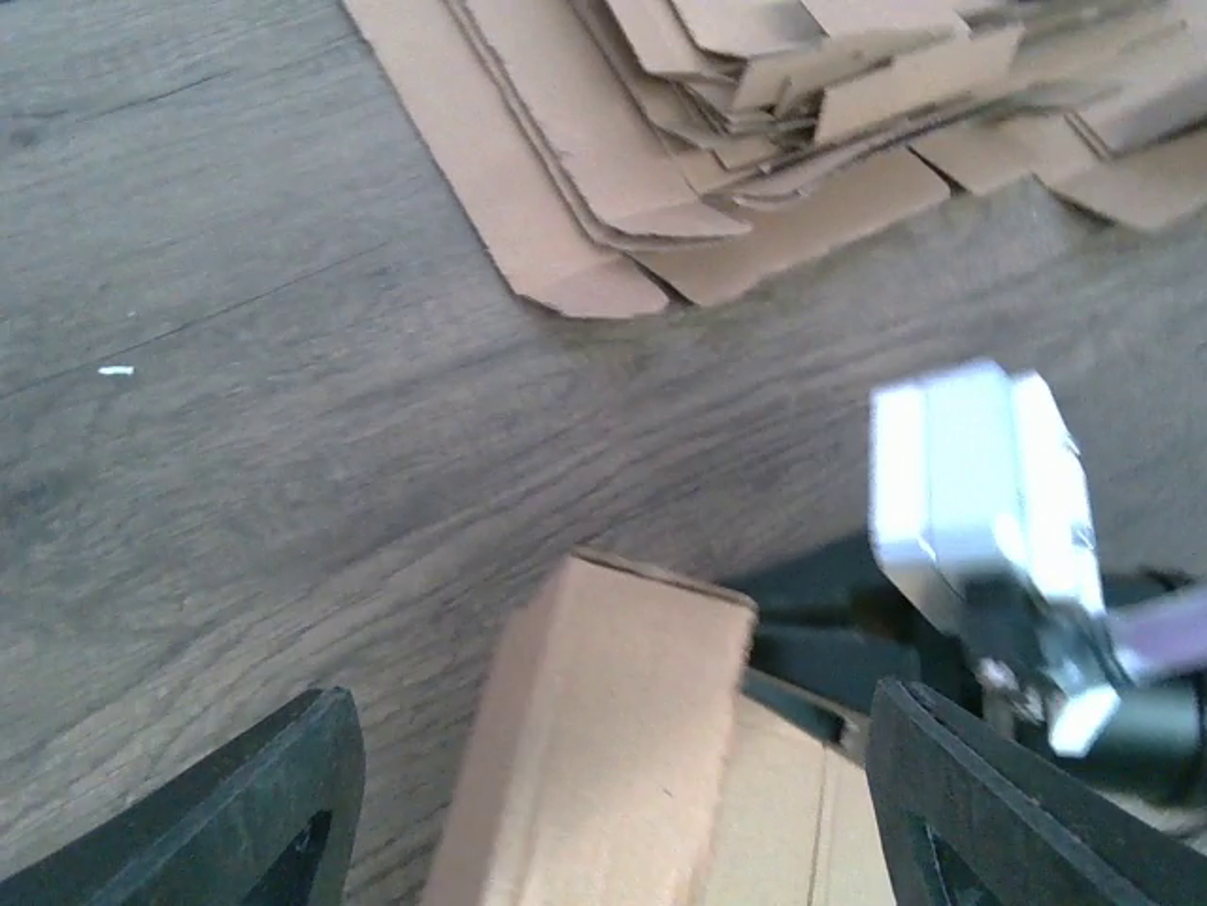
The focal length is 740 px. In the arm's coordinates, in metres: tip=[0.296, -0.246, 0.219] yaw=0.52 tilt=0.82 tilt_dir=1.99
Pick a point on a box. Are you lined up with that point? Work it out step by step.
Box: pixel (627, 782)
Where the gripper would land if it went straight down: (578, 742)
Gap right in the image ≈ 0.012 m
Gap up in the image ≈ -0.008 m
Image right, in the arm's axes = (cos(yaw), sin(yaw)) = (cos(0.52), sin(0.52)) = (0.868, 0.497)
Image up, in the arm's axes = (-sin(yaw), cos(yaw)) = (-0.497, 0.868)
Move = gap right × image right + gap up × image up = 0.012 × (0.868, 0.497) + (-0.008) × (-0.497, 0.868) = (0.014, -0.001) m
New position = tip + move = (0.296, -0.246) + (0.014, -0.001) = (0.310, -0.247) m
Distance to move = √(0.014² + (-0.001)²) = 0.014 m
Lined up (within 0.02 m)? 0.014 < 0.02, so yes
